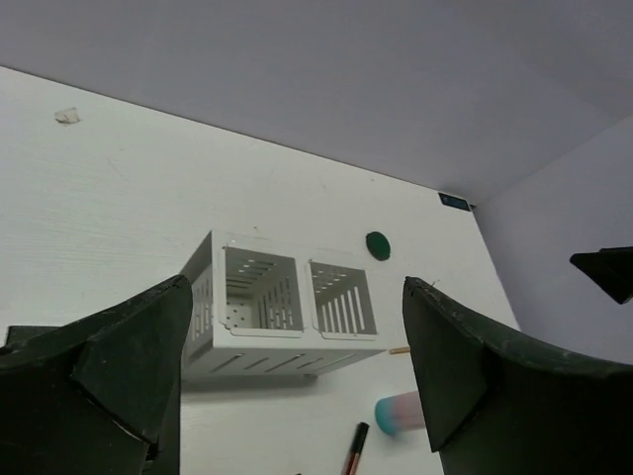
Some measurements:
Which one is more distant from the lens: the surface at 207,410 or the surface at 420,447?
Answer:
surface at 420,447
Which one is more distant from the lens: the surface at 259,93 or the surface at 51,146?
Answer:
surface at 259,93
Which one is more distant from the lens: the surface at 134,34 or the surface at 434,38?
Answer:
surface at 434,38
